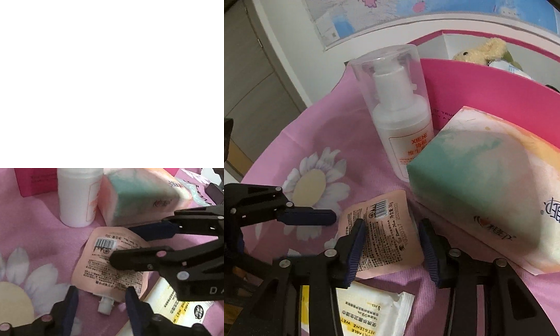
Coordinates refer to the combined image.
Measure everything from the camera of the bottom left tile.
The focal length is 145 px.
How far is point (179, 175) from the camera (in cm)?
32.6
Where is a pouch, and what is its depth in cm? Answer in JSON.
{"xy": [107, 265], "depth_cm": 13.1}
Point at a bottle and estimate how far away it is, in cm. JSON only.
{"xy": [81, 177], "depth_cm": 11.0}
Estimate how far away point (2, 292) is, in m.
0.111
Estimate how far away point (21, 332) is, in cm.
6.6
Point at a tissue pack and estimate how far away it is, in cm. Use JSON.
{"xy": [142, 191], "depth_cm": 13.5}
